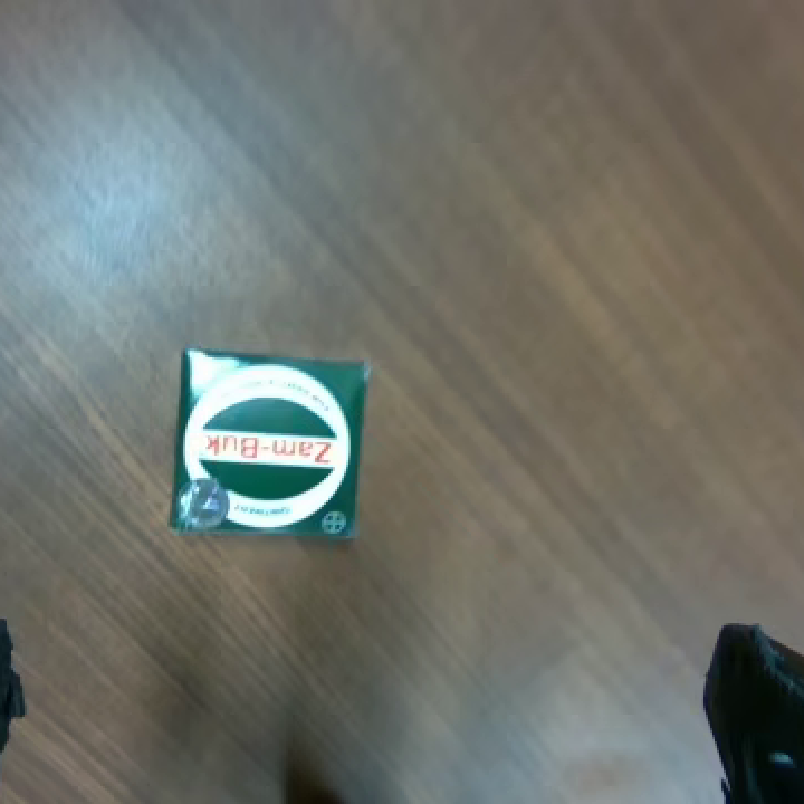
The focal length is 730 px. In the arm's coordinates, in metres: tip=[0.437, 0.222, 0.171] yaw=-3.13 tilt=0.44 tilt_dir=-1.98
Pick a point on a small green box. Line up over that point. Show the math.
Small green box: at (271, 409)
Spot straight below the gripper: (276, 476)
Offset right in the picture ≈ -0.002 m
Offset up in the picture ≈ 0.023 m
Picture right, in the arm's axes = (cos(yaw), sin(yaw)) = (cos(-3.13), sin(-3.13)) = (-1.000, -0.012)
Picture up, in the arm's axes = (-sin(yaw), cos(yaw)) = (0.012, -1.000)
Move = offset right · picture right + offset up · picture up = -0.002 · (-1.000, -0.012) + 0.023 · (0.012, -1.000) = (0.002, -0.023) m
Goal = tip + move = (0.437, 0.222) + (0.002, -0.023) = (0.439, 0.199) m
Distance to move = √(0.002² + (-0.023)²) = 0.023 m
Lined up before the move (within 0.02 m)? 0.023 ≥ 0.02, so no
